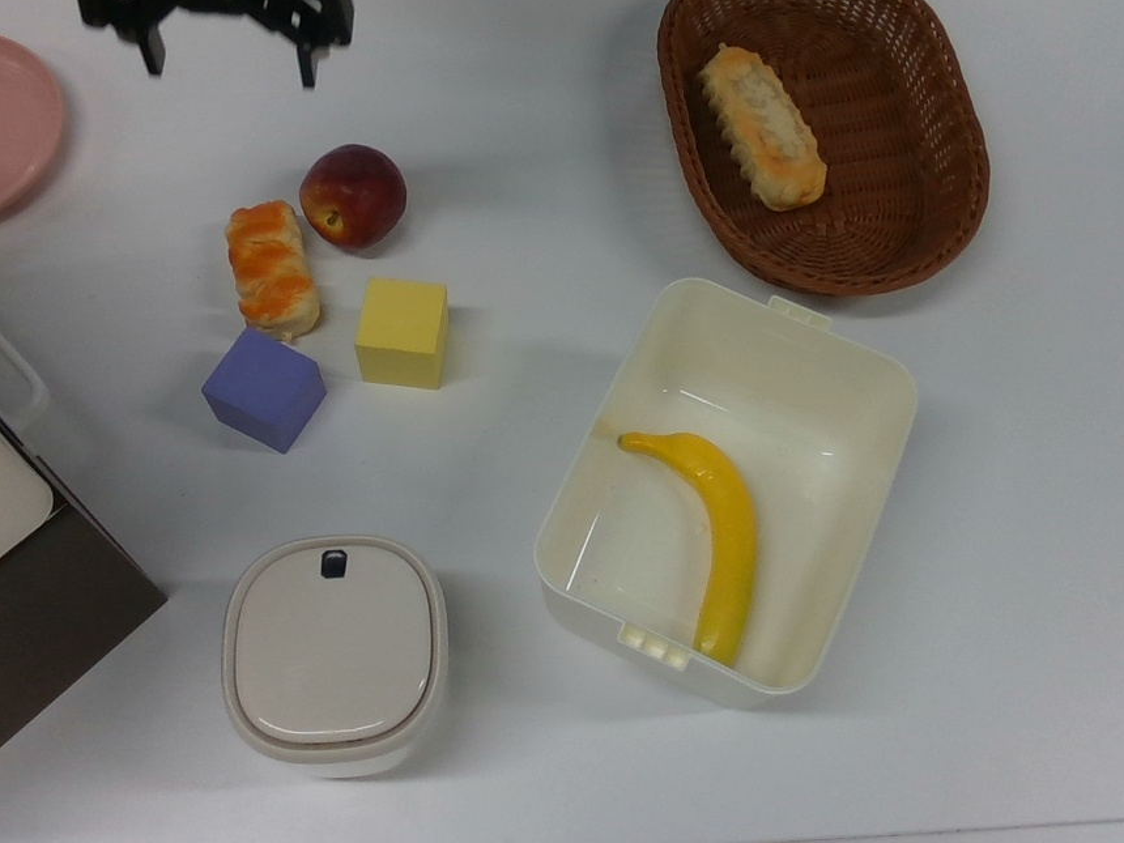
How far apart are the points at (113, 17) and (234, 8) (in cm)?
8.4
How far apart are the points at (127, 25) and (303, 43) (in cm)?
10.1
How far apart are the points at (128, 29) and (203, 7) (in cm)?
5.3
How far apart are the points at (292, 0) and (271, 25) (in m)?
0.023
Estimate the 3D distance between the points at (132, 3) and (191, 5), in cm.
4.7
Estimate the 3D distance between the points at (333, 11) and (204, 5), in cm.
7.4
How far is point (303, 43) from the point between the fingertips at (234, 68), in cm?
6.8
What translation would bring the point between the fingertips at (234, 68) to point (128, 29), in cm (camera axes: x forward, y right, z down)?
-4.9, -4.9, -1.0
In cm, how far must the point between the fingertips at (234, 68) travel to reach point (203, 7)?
7.0
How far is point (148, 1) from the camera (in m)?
0.654
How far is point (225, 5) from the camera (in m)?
0.646
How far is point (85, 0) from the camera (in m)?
0.656
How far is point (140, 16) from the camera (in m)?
0.659
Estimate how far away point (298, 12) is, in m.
0.688
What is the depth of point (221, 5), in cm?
65.8
